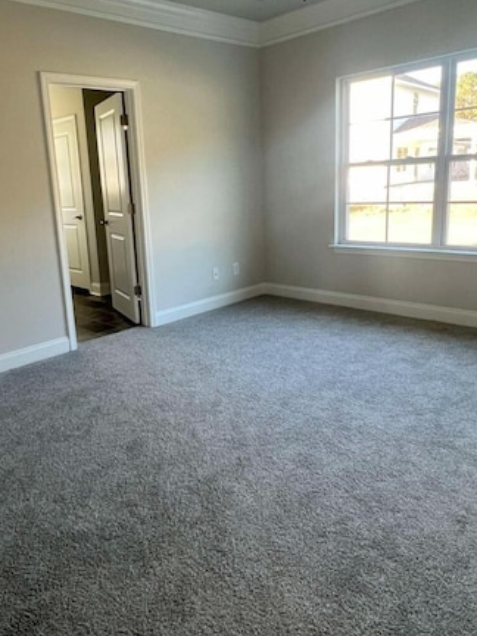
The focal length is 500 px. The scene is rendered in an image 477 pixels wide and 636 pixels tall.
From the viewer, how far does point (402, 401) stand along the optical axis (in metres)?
3.03

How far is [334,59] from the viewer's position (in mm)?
4471

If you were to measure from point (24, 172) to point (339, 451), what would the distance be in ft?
8.91

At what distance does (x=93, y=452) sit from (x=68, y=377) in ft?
3.40

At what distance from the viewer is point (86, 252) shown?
5.62m

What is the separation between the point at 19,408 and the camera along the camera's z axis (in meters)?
2.92

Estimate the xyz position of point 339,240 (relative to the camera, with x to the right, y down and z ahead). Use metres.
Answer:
(0.92, -0.76, 4.91)

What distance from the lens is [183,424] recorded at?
2.76 m

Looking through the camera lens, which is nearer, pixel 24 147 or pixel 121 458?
pixel 121 458

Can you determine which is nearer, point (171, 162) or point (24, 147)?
point (24, 147)

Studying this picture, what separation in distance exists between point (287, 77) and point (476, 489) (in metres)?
4.01

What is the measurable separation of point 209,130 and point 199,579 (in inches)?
155

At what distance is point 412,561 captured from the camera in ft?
6.11

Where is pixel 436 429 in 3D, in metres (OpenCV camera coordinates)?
(0.98, 0.55, 2.73)

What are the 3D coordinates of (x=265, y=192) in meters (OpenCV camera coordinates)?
(0.25, -1.36, 5.32)

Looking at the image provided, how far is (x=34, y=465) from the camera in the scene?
2.35 meters

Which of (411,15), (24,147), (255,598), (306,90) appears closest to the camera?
(255,598)

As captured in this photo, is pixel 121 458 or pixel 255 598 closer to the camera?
pixel 255 598

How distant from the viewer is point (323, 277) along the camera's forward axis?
5.09 metres

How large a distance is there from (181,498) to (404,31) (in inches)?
155

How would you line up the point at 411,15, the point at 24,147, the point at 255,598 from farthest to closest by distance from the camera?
the point at 411,15
the point at 24,147
the point at 255,598

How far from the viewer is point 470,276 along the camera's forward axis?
13.9 ft

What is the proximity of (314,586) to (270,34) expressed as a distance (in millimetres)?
4763
